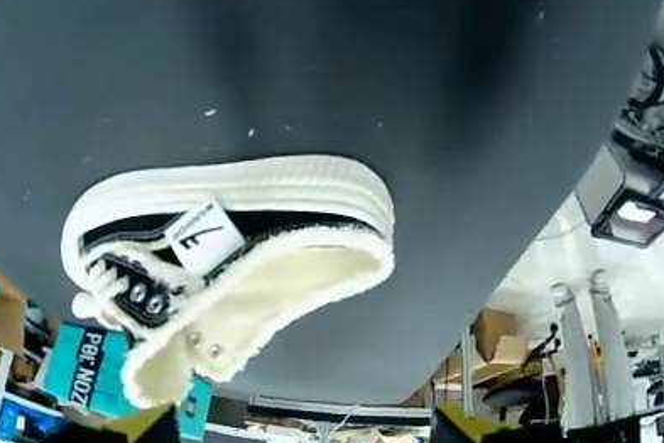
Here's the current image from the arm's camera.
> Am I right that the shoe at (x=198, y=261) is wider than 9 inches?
no
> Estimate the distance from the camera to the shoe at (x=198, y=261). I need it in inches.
7.1 inches
